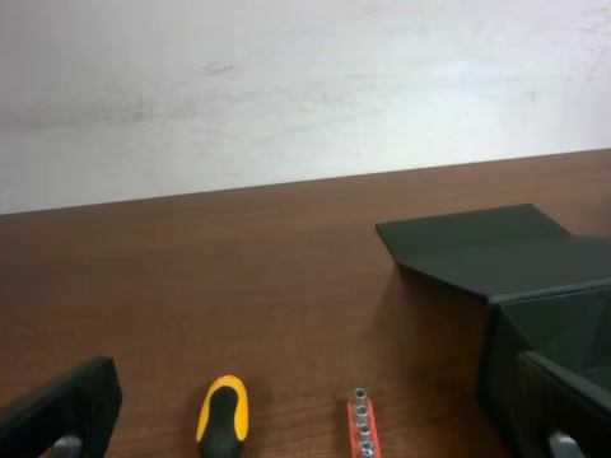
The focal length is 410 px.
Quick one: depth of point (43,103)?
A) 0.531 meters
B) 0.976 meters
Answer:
A
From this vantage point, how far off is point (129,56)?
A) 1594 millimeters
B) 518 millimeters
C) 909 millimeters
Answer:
B
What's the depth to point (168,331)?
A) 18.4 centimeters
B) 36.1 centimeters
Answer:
B
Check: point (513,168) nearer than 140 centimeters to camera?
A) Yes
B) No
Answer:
A
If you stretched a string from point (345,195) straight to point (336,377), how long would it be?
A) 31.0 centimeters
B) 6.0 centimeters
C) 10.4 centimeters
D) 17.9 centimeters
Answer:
A
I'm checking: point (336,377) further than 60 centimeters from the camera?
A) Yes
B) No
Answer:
B
